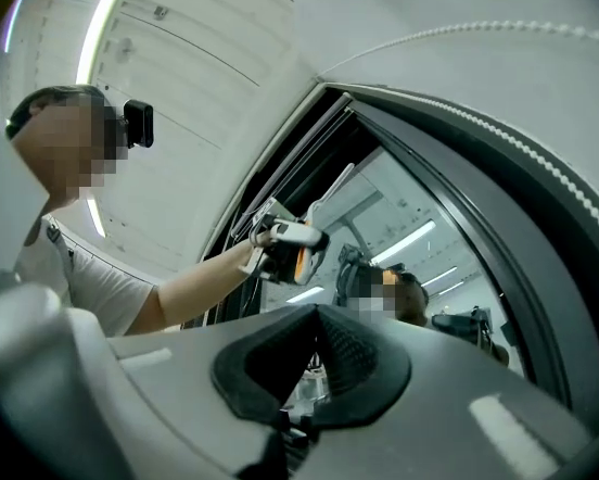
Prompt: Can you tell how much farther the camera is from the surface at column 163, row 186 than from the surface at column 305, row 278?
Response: about 1.51 m

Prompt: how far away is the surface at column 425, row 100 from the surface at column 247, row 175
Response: about 1.42 m

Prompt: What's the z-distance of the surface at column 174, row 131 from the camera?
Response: about 1.25 m

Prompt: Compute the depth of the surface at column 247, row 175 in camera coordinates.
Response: about 1.34 m

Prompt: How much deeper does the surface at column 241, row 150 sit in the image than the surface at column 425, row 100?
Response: about 1.10 m

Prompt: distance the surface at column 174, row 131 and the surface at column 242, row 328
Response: about 2.06 m

